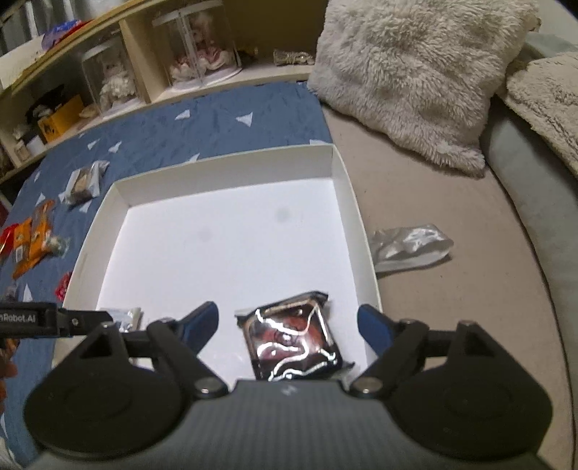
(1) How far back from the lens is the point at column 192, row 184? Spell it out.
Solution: fourteen inches
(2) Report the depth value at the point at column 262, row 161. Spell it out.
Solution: thirteen inches
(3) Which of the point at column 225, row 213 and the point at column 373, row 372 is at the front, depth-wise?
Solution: the point at column 373, row 372
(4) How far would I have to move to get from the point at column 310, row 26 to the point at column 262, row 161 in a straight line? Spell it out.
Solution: twenty-four inches
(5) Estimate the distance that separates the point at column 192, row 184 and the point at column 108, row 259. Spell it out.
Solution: six inches
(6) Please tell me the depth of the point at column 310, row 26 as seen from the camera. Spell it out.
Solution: twenty-four inches
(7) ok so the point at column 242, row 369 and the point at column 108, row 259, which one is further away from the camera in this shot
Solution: the point at column 108, row 259
